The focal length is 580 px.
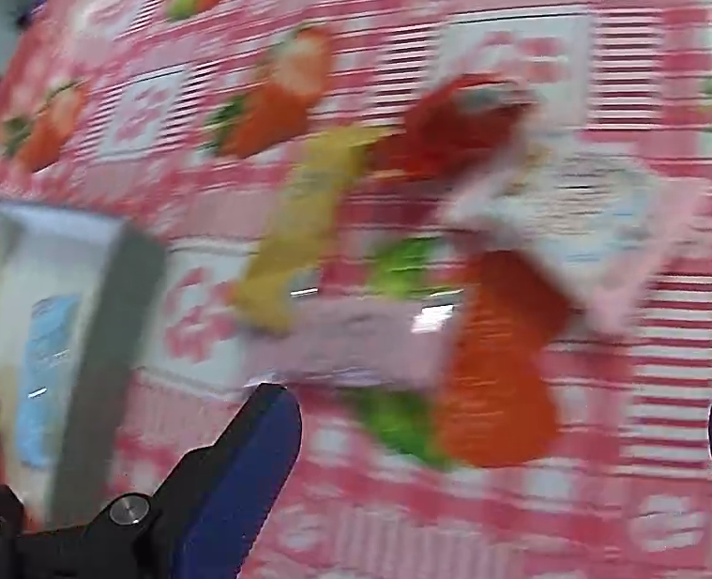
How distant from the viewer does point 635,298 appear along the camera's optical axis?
0.550ft

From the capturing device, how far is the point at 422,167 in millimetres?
204

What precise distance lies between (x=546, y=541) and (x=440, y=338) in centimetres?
7.4

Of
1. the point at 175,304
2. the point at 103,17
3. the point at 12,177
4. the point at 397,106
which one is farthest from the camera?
the point at 103,17

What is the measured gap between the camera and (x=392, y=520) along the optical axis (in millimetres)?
187

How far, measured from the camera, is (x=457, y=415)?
187mm

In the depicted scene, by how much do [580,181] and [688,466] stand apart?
96 mm

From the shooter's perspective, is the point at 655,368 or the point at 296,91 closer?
the point at 655,368

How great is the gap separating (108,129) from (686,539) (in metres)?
0.404

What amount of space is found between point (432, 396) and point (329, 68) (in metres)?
0.172

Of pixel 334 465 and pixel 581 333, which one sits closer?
pixel 581 333

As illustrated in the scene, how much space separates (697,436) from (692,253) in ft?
0.196

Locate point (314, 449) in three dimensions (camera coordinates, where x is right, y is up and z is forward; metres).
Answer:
(-0.017, -0.059, 0.211)

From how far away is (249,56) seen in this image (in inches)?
12.44

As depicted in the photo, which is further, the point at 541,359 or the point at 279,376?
the point at 279,376

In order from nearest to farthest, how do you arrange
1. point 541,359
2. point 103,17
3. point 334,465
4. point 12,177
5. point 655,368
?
point 655,368 < point 541,359 < point 334,465 < point 12,177 < point 103,17

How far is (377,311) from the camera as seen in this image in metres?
0.199

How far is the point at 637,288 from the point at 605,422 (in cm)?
4.3

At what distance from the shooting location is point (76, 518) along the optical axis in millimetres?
244

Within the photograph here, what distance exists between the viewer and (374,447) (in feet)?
0.653

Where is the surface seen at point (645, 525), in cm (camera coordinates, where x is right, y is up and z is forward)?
(8.1, -7.2, 14.5)

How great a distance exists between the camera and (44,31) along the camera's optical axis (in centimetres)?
41.4

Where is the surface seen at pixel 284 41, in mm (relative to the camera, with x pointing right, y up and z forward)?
(-45, 135, 303)
